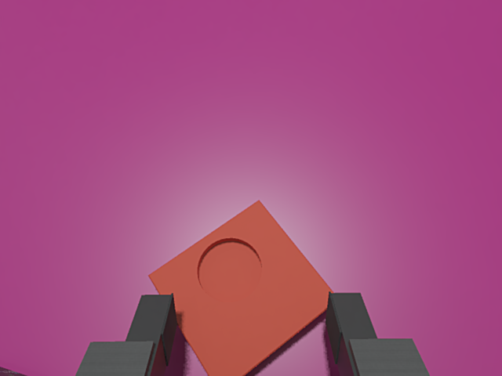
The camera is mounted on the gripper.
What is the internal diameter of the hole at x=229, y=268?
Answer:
3.2cm
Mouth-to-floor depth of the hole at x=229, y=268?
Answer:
0.5cm
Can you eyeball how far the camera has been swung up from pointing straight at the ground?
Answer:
25°
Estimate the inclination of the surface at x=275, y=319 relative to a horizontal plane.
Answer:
0°
